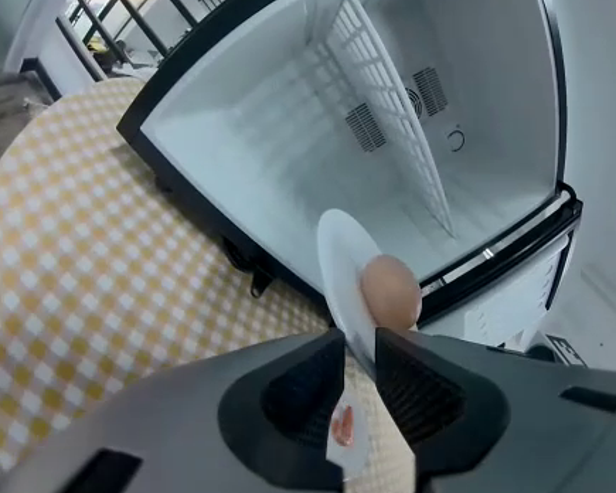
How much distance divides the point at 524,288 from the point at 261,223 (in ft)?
1.594

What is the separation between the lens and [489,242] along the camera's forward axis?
0.862 feet

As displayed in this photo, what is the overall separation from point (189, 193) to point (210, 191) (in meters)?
0.021

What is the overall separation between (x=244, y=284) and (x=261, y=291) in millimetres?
35

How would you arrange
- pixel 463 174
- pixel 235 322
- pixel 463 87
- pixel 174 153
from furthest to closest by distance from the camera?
pixel 463 174, pixel 463 87, pixel 235 322, pixel 174 153

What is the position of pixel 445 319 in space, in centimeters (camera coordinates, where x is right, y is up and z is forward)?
(21.3, -12.4, 29.1)

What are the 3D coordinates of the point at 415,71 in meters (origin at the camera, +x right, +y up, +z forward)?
(0.177, 0.312, 0.272)

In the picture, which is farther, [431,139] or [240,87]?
[431,139]

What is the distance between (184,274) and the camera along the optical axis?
0.696 ft

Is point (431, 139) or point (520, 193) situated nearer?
point (520, 193)

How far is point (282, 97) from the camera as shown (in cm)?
31.4

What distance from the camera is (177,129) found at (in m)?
0.185

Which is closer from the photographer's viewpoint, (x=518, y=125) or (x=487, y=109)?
(x=518, y=125)

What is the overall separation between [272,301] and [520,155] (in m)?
0.468

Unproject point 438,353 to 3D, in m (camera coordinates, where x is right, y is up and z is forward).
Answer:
(0.046, -0.042, 0.067)

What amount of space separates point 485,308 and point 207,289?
0.443 metres

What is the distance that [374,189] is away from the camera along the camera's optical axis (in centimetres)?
42.9

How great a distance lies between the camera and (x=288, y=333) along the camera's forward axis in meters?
0.287

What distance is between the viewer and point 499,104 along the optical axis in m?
0.211

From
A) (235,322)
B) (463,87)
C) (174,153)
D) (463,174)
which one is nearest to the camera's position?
(174,153)

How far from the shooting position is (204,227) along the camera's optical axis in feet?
0.862

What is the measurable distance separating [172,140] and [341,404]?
37.0 centimetres

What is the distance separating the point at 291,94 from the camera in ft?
1.021
